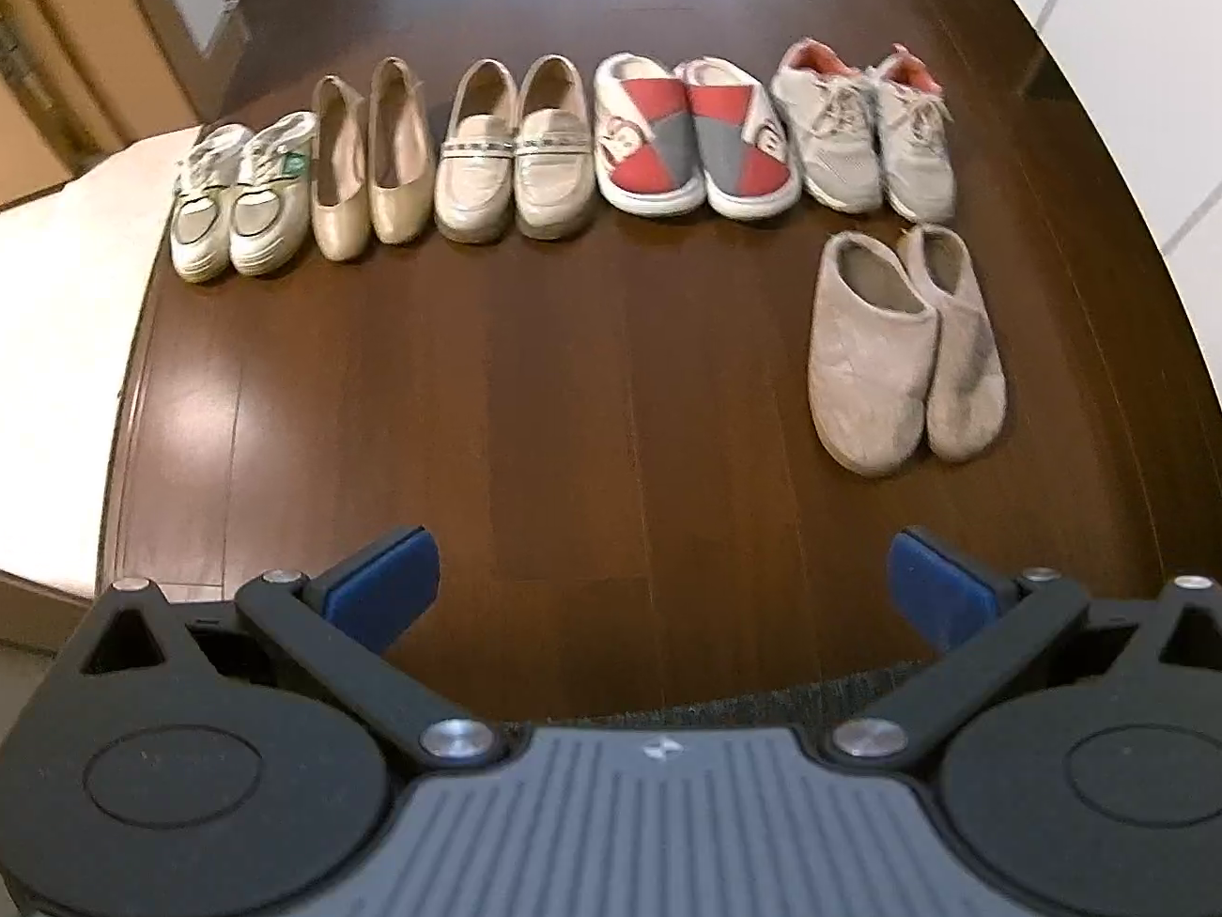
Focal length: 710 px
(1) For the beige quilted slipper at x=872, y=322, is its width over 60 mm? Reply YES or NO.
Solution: YES.
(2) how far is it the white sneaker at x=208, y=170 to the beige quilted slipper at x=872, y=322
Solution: 0.800 m.
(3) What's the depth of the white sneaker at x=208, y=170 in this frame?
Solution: 0.720 m.
